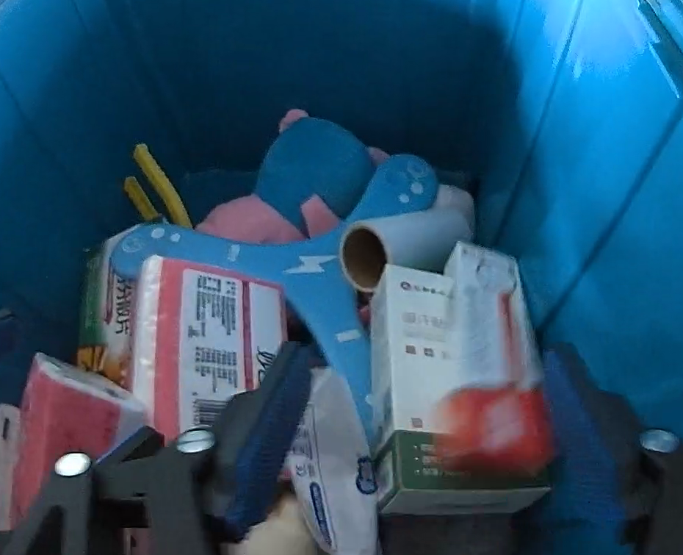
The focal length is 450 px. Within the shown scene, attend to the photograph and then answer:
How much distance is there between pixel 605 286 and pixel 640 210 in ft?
0.118

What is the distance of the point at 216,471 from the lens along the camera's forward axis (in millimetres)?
77

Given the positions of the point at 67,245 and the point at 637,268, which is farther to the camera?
the point at 67,245

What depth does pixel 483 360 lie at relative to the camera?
0.664 ft

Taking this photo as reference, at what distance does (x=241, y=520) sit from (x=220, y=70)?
1.213 feet

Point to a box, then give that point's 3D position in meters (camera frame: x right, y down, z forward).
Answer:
(467,384), at (0.056, 0.050, 0.198)

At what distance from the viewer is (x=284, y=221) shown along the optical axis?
349mm

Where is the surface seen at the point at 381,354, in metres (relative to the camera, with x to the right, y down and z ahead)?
(0.019, 0.039, 0.227)

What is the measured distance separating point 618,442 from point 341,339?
20.1 centimetres

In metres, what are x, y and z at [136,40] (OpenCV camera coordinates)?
(-0.190, -0.197, 0.329)

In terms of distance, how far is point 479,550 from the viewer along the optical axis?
0.652 ft

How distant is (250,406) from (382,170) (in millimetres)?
285

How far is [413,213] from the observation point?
32.0cm

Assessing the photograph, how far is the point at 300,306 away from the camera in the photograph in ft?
0.889

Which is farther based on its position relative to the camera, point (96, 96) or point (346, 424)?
point (96, 96)

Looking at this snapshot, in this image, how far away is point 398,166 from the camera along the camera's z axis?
0.352 meters

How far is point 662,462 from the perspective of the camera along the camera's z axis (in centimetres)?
5.7

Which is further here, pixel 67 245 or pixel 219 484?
pixel 67 245
